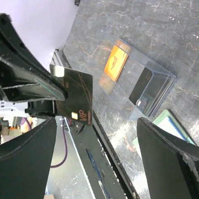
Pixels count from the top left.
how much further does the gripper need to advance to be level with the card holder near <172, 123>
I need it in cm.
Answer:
8 cm.
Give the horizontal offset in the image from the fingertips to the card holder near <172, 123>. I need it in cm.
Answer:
Right 12 cm.
